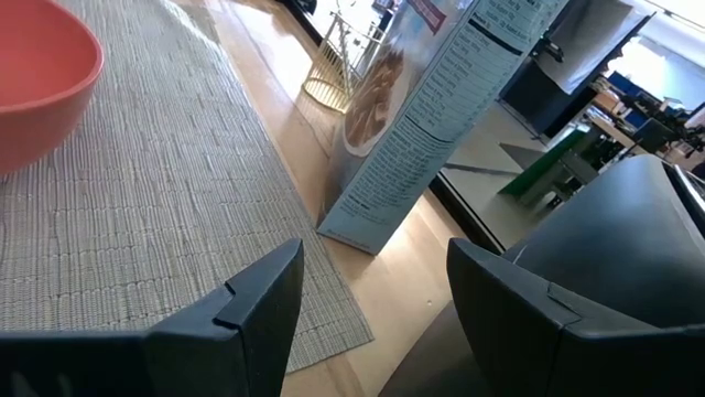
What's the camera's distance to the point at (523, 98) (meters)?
3.805 meters
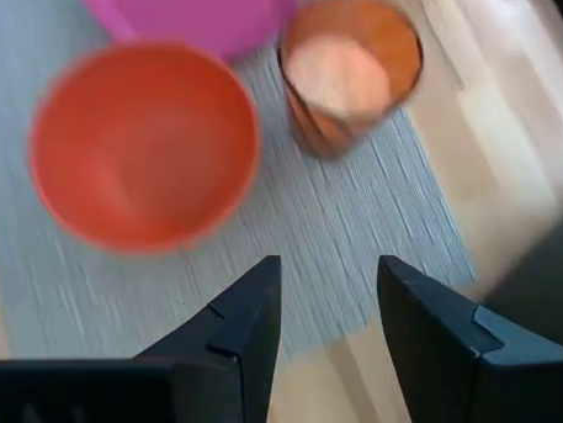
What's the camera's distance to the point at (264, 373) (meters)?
0.079 meters
